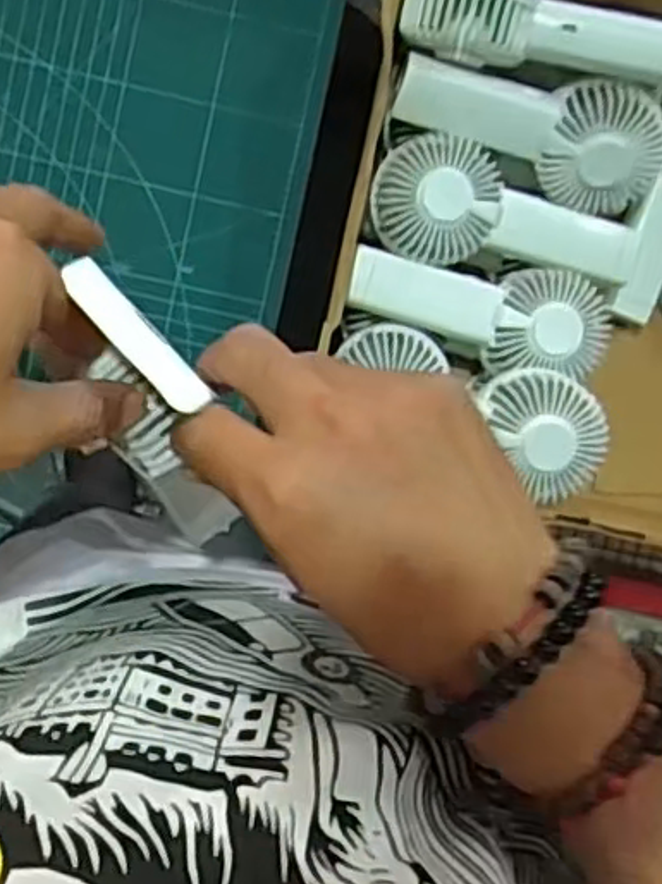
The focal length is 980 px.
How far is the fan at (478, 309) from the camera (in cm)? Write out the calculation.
Edges: (347, 296), (612, 329)
True size ≈ 13.8 cm
Size in the image = √((612 − 347)² + (329 − 296)²) = 267 px
Distance from the camera = focal length × true size ÷ size in the image = 980 × 13.8 ÷ 267 = 50.7 cm
